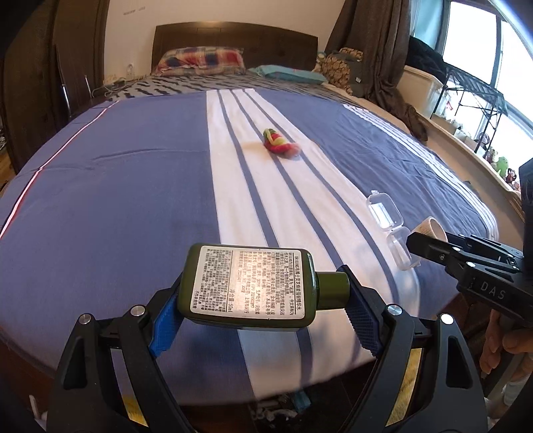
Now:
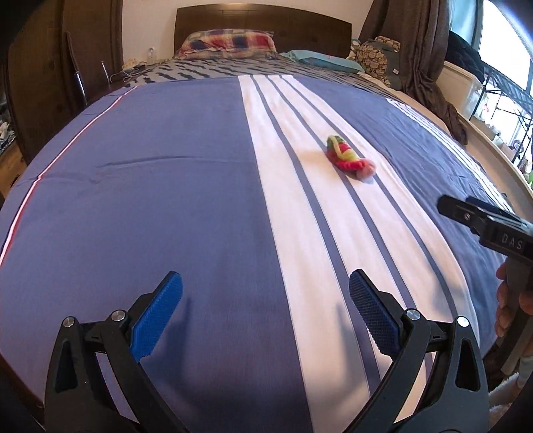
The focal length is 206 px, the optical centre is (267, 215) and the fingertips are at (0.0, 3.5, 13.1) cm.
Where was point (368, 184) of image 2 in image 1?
[294, 161]
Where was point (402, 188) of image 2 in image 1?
[327, 163]
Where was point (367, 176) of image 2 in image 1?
[293, 155]
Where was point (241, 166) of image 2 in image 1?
[198, 154]
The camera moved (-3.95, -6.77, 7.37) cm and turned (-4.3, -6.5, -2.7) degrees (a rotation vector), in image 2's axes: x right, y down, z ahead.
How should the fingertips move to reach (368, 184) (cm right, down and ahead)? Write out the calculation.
In image 1: (294, 161)
Lens distortion: too large to triangulate
Depth ~ 23.0 cm
Right of the camera ~ 12.4 cm
Down from the camera ~ -3.8 cm
Offset = (right, down, depth) - fingertips = (12.4, -3.8, 23.0) - (0.0, 3.5, 13.1) = (12.4, -7.3, 9.9) cm
Would the fingertips close on that exact spot? no
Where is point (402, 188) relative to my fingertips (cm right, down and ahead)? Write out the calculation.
In image 1: (327, 163)
Lens distortion: too large to triangulate
Depth ~ 23.4 cm
Right of the camera ~ 18.3 cm
Down from the camera ~ -3.6 cm
Offset = (right, down, depth) - fingertips = (18.3, -3.6, 23.4) - (0.0, 3.5, 13.1) = (18.3, -7.1, 10.3) cm
Would the fingertips close on that exact spot? no
